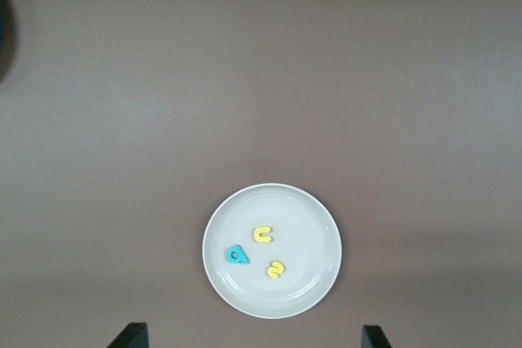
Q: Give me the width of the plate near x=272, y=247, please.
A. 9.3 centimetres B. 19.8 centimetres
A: B
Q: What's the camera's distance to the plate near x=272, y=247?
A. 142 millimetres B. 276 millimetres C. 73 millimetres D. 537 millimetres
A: D
